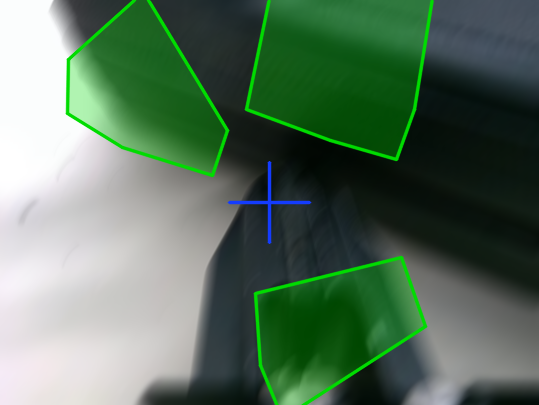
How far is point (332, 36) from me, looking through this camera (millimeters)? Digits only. 66
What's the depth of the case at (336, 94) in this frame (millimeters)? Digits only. 70
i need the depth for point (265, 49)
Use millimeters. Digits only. 71
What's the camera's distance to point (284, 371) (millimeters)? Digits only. 67
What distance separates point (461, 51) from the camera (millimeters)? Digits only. 62
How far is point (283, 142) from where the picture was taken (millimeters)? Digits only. 88
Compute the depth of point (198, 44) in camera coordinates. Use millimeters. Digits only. 79
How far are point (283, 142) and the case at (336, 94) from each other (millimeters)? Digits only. 22
